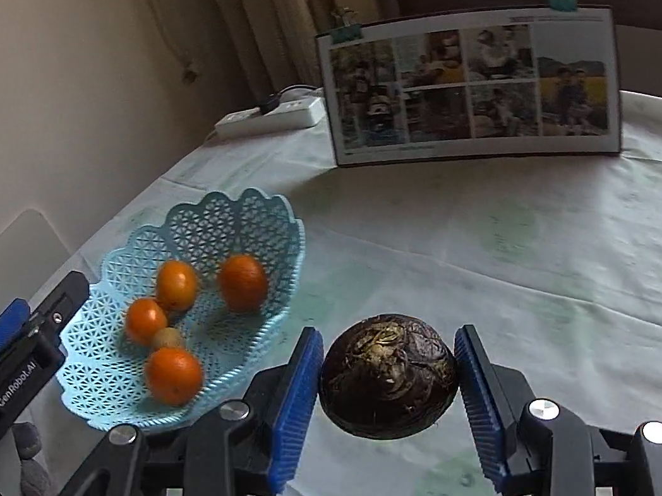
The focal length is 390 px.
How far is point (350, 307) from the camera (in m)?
0.26
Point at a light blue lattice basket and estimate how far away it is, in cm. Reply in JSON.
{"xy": [102, 372], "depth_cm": 22.0}
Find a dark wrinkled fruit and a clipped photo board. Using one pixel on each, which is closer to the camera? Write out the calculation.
Dark wrinkled fruit: pixel (386, 383), depth ≈ 9.8 cm
Clipped photo board: pixel (499, 81), depth ≈ 32.9 cm
Compare the depths: 9.8 < 32.9
Closer: dark wrinkled fruit
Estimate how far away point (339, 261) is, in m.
0.29
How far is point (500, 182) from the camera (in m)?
0.33
